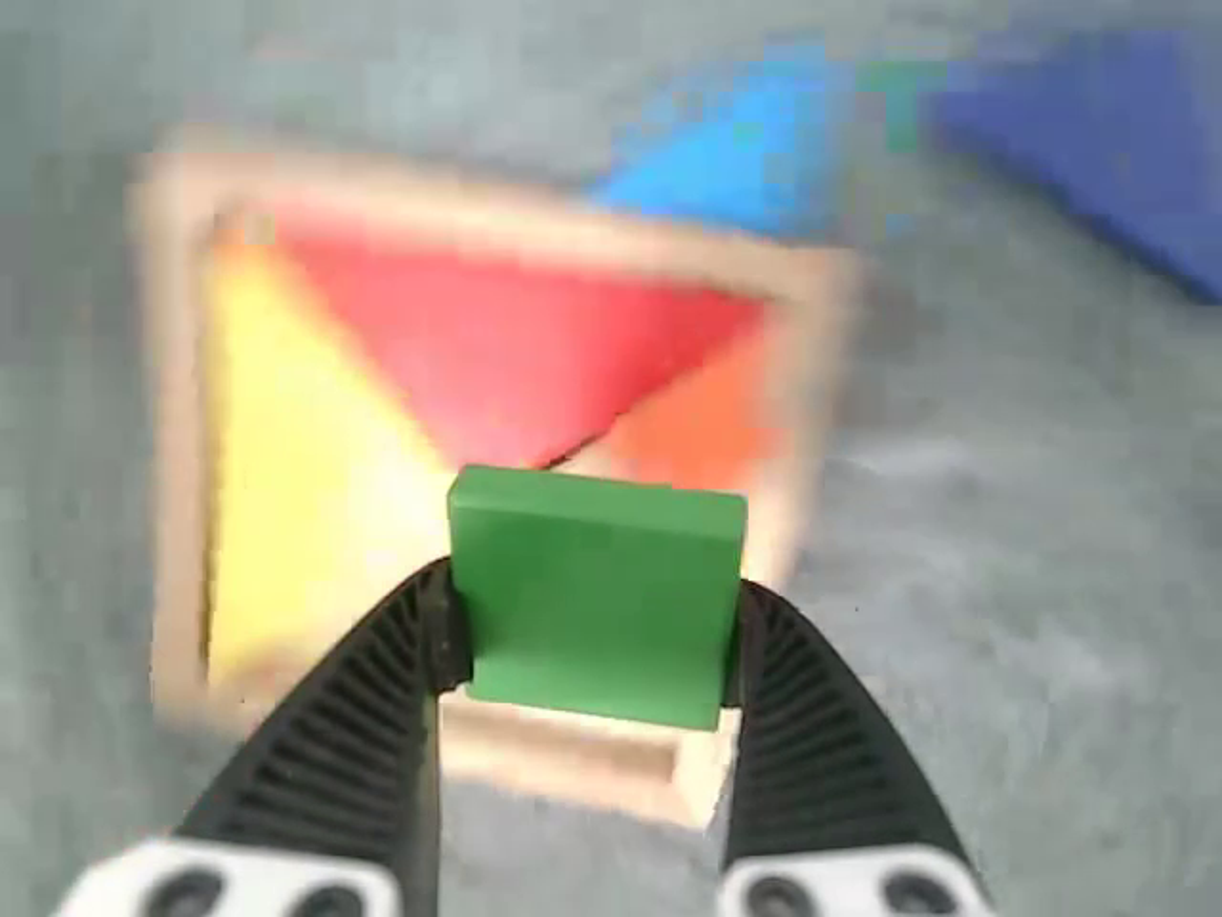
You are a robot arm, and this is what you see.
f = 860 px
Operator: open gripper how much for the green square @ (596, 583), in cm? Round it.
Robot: I'd say 4 centimeters.
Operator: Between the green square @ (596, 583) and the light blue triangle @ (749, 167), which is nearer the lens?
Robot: The green square is the nearer one.
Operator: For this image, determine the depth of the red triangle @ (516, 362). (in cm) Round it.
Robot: 16 centimeters, roughly.
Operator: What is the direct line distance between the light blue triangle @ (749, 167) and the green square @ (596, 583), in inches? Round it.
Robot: Roughly 3 inches.
